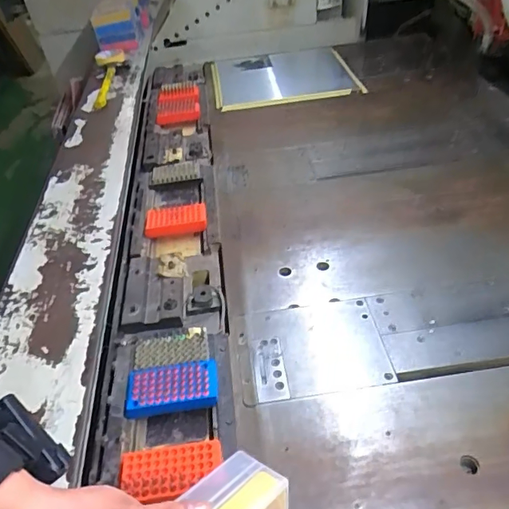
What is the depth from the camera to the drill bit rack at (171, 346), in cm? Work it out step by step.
Edges: (134, 355), (208, 343)
True span parallel to the image plane ≈ 10.4 cm
Span in the image = √((208 − 134)² + (355 − 343)²) = 75 px
Focal length ≈ 460 px
Distance from the camera = focal length × true span ÷ span in the image = 460 × 10.4 ÷ 75 = 63.8 cm
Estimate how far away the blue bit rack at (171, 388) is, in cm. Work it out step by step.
Edges: (126, 396), (218, 381)
True span parallel to the image plane ≈ 12.0 cm
Span in the image = √((218 − 126)² + (396 − 381)²) = 93 px
Distance from the camera = focal length × true span ÷ span in the image = 460 × 12.0 ÷ 93 = 59.4 cm
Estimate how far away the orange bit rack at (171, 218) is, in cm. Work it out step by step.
Edges: (144, 224), (206, 217)
True span parallel to the image plane ≈ 11.9 cm
Span in the image = √((206 − 144)² + (224 − 217)²) = 62 px
Distance from the camera = focal length × true span ÷ span in the image = 460 × 11.9 ÷ 62 = 88.3 cm
